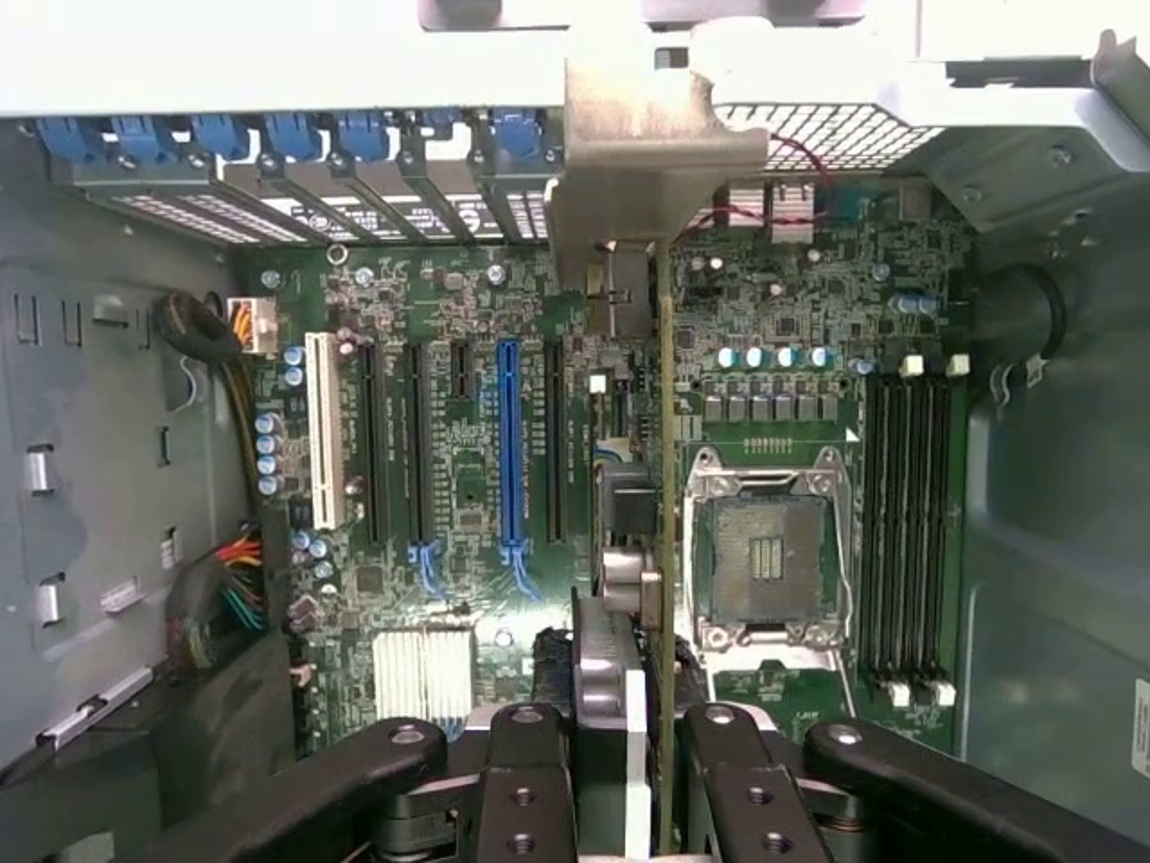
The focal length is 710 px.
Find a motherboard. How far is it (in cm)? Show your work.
Pixel: (453, 409)
Edges: (261, 469), (962, 469)
Span in the image = 962 − 261 = 701 px
Real span ≈ 31.6 cm
Distance = focal length × real span / span in the image = 710 × 31.6 / 701 = 32.0 cm
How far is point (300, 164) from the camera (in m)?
0.20
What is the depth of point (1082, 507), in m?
0.24
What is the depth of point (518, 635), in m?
0.33
